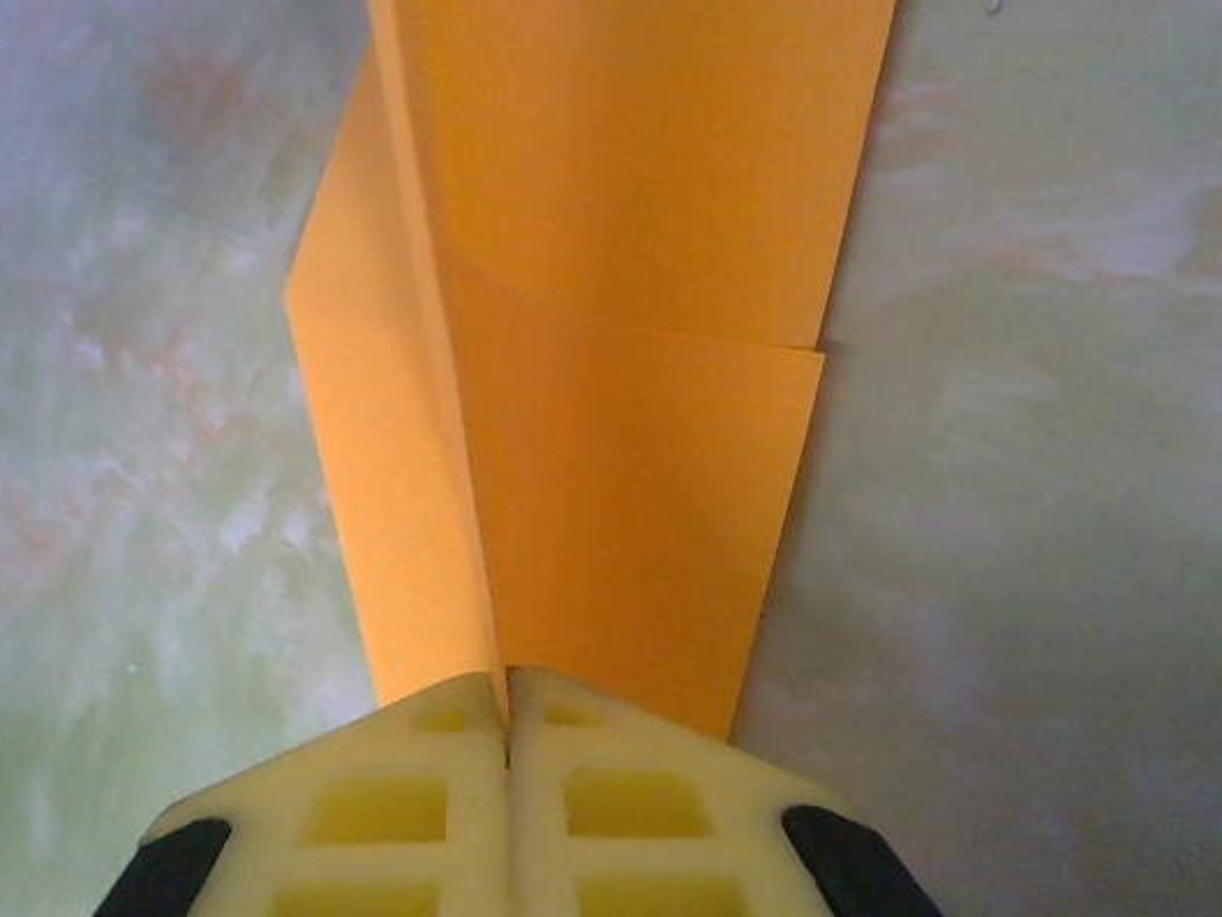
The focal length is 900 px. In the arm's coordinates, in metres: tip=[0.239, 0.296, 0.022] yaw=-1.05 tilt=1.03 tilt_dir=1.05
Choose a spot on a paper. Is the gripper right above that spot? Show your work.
Paper: at (645, 225)
Spot straight below the gripper: (571, 717)
Gap right in the picture ~ 0.017 m
Gap up in the picture ~ 0.055 m
Picture right, in the arm's axes = (cos(yaw), sin(yaw)) = (cos(-1.05), sin(-1.05)) = (0.498, -0.867)
Picture up, in the arm's axes = (-sin(yaw), cos(yaw)) = (0.867, 0.498)
Move = gap right * picture right + gap up * picture up = 0.017 * (0.498, -0.867) + 0.055 * (0.867, 0.498) = (0.056, 0.013) m
Goal = tip + move = (0.239, 0.296) + (0.056, 0.013) = (0.295, 0.309) m
Distance to move = sqrt(0.056**2 + 0.013**2) = 0.057 m
Lined up (within 0.02 m)? 0.057 >= 0.02, so no
